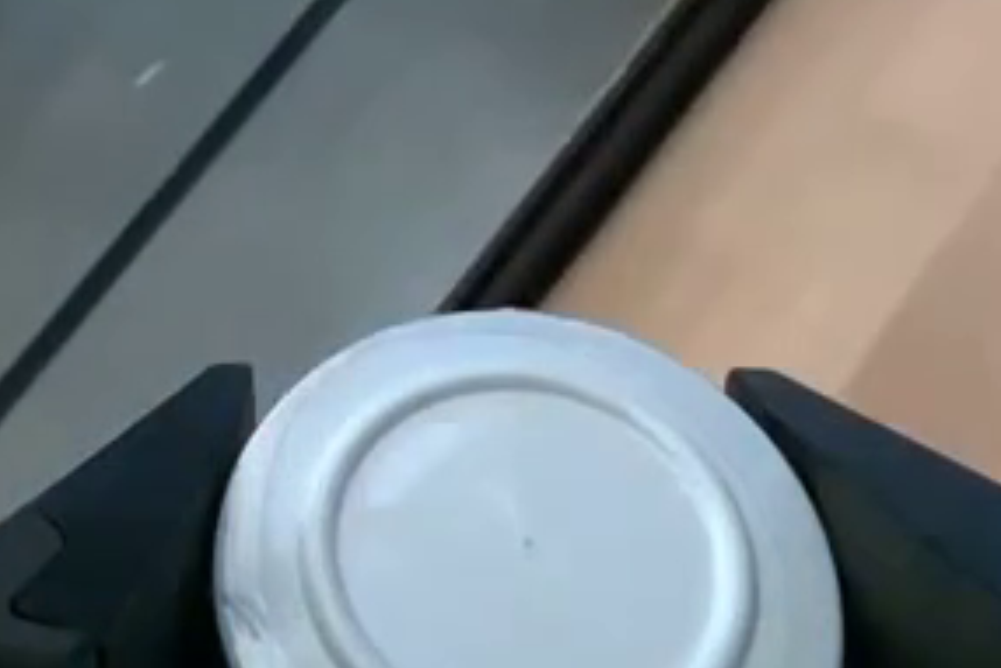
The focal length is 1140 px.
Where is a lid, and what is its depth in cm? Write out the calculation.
Position in the image: (530, 582)
Opposite edges: (218, 577), (831, 577)
Size in the image = 831 − 218 = 613 px
Actual size ≈ 4.3 cm
Distance = focal length × actual size / size in the image = 1140 × 4.3 / 613 = 8.0 cm
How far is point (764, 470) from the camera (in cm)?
8.5
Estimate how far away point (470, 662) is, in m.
0.077
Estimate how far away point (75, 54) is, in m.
2.329
